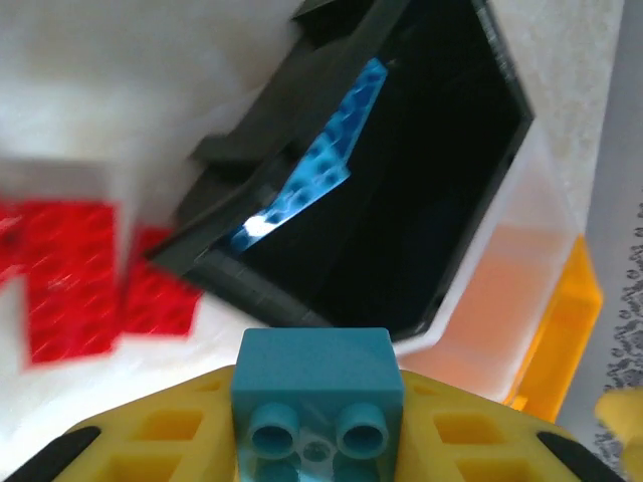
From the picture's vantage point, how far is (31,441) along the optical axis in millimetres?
168

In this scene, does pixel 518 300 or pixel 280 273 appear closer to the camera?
pixel 280 273

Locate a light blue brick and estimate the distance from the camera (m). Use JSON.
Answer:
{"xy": [316, 370], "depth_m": 0.076}

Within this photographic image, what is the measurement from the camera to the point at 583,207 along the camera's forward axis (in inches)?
19.88

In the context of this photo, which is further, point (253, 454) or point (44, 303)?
point (44, 303)

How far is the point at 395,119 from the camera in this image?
0.860 feet

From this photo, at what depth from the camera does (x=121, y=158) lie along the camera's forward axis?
169 millimetres

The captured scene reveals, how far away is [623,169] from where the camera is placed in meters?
0.534

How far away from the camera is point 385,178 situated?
264 mm

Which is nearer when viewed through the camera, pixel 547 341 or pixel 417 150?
pixel 417 150

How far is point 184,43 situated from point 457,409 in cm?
18.0

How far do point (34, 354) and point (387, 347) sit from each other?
0.137 m

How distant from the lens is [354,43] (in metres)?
0.136

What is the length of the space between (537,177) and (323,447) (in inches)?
9.69

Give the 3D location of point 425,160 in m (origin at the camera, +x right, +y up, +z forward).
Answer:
(0.069, 0.052, 0.246)

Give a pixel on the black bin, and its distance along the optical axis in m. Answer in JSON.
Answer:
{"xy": [231, 266], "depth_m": 0.162}

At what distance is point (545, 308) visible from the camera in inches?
11.14

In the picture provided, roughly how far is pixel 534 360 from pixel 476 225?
0.233 m

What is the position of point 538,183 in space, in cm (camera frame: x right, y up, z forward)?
(14.9, 4.1, 26.3)
